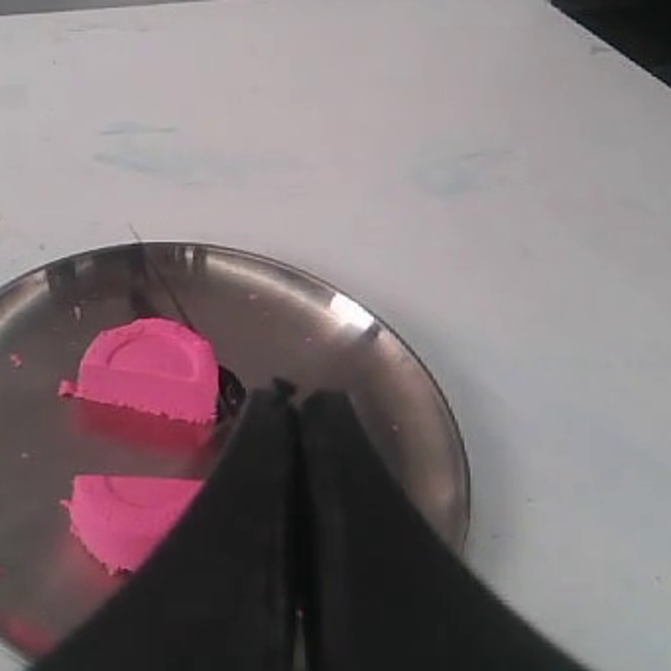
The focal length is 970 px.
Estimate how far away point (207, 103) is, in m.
0.73
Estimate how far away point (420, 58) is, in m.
0.86
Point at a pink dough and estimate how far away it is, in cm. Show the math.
Pixel: (152, 365)
Edges: (87, 351), (216, 378)
Span in the image = sqrt((216 - 87)**2 + (378 - 351)**2) = 132 px
Physical span ~ 6.3 cm
Distance = focal length * physical span / span in the image = 970 * 6.3 / 132 = 46.3 cm
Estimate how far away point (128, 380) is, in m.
0.46
